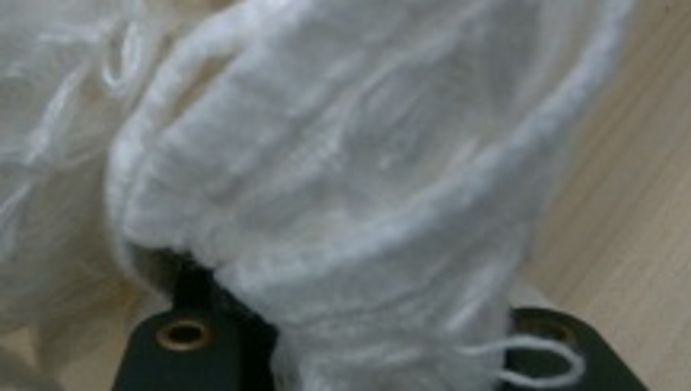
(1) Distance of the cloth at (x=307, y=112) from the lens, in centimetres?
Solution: 6.0 cm.
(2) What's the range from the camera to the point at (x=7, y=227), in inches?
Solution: Looks like 3.1 in.
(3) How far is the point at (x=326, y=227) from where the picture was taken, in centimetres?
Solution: 6.5 cm from the camera.
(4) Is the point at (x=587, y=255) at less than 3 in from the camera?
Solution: No
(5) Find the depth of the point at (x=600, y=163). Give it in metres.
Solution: Close to 0.168 m.
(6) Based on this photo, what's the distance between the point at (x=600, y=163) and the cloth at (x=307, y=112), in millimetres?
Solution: Somewhere around 125 mm.
